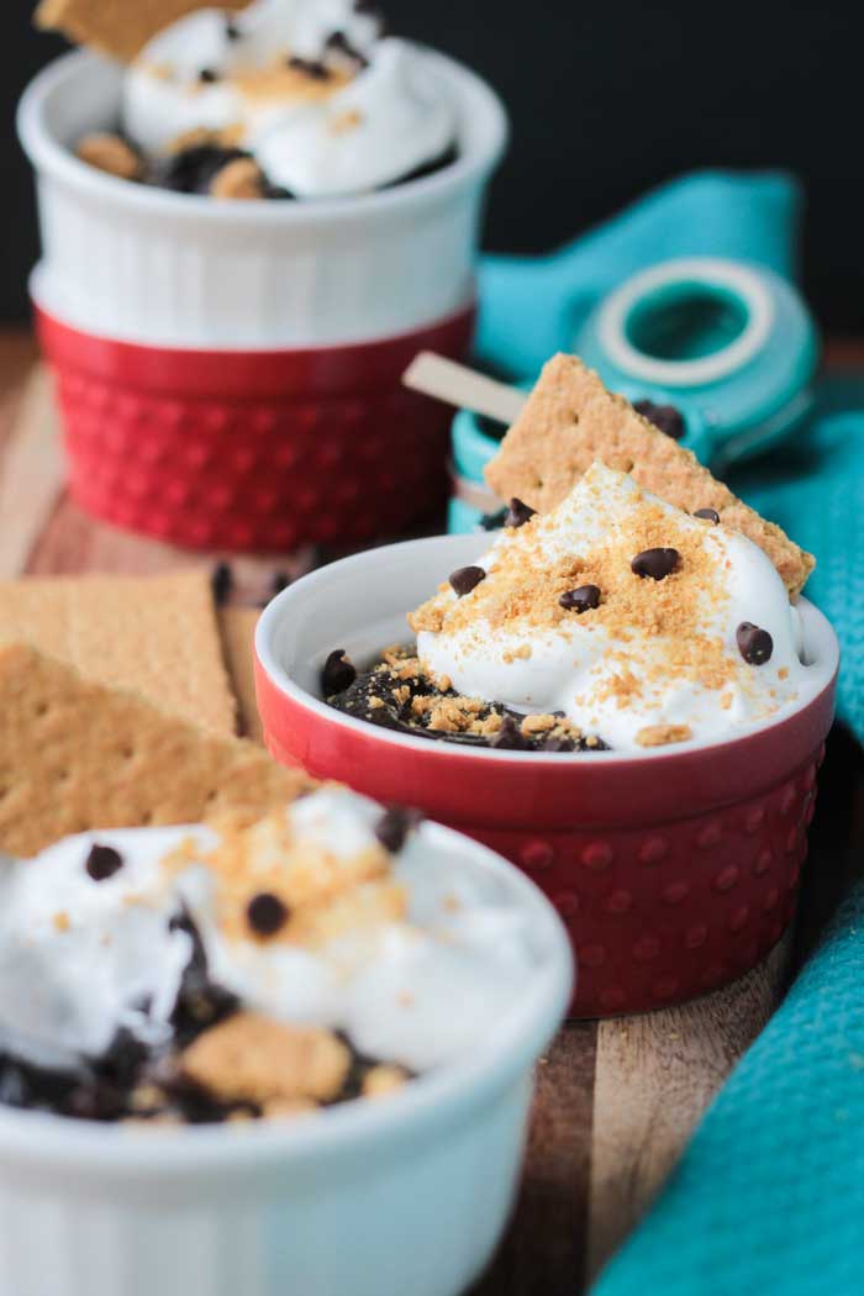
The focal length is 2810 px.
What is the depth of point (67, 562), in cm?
59.3
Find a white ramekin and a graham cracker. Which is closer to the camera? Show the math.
White ramekin: at (247, 243), depth ≈ 54.7 cm
Graham cracker: at (623, 446), depth ≈ 45.7 cm
Depths: 45.7 < 54.7
Closer: graham cracker
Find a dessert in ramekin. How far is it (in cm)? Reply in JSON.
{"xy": [588, 702], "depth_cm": 41.7}
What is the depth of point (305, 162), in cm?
55.3
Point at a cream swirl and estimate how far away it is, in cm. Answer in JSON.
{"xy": [620, 623], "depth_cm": 42.2}
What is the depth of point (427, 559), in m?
0.47
